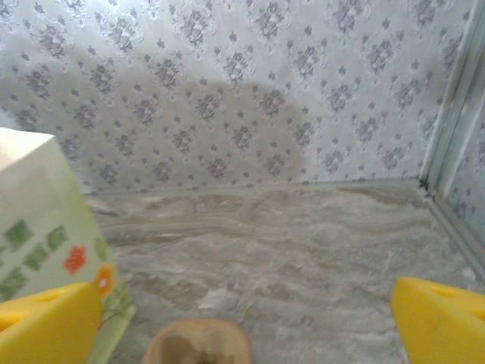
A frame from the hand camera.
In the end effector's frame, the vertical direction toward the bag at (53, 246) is down.
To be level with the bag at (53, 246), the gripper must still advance 14 centimetres.
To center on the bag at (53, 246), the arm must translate left.
